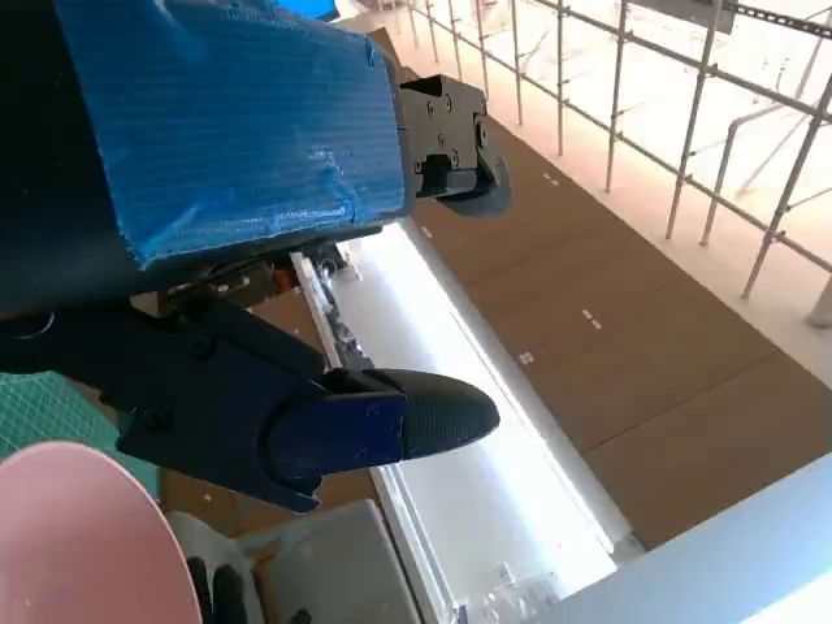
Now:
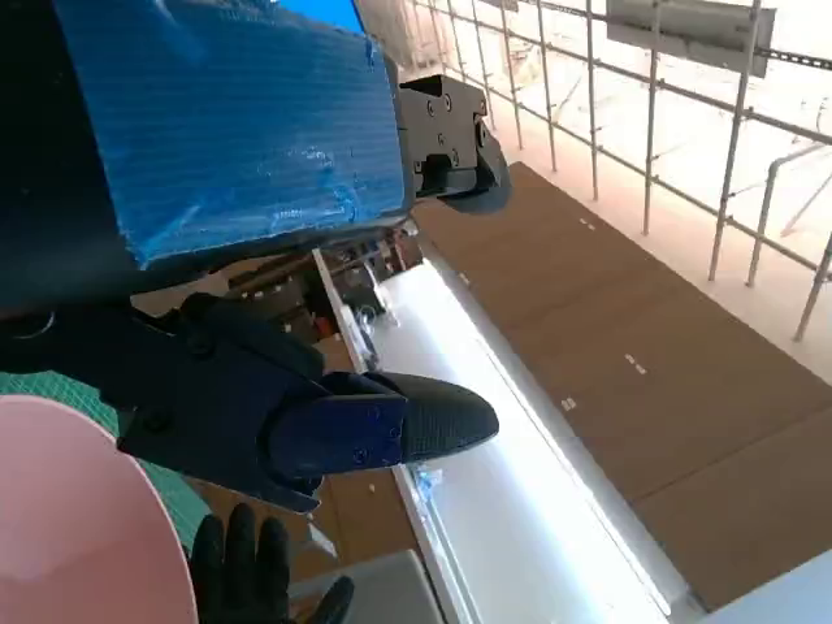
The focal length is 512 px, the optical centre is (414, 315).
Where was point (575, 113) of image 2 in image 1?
[543, 65]
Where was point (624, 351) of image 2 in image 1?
[581, 307]
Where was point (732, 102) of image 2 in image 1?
[698, 58]
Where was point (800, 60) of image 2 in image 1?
[765, 17]
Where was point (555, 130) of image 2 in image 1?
[523, 82]
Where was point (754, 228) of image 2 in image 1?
[711, 187]
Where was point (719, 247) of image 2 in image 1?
[677, 206]
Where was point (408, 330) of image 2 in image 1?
[370, 285]
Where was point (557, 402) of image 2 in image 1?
[515, 356]
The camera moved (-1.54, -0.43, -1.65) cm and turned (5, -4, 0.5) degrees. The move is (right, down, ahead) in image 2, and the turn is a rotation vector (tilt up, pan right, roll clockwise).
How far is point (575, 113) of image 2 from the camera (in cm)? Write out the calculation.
In image 1: (543, 65)
Lens distortion: small
Without the rotation = (543, 65) rotated by (-5, 4, -0.5) degrees = (574, 113)
Disparity in x = 574 - 575 = -1 px, too small to triangulate
Depth ≈ 363.6 cm
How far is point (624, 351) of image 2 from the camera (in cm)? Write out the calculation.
In image 1: (581, 307)
Lens distortion: small
Without the rotation = (581, 307) rotated by (-5, 4, -0.5) degrees = (622, 350)
Disparity in x = 622 - 624 = -2 px, too small to triangulate
Depth ≈ 217.5 cm
